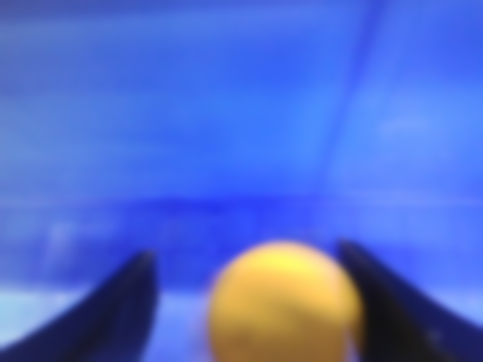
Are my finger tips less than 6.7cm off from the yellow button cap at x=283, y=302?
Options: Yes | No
Yes
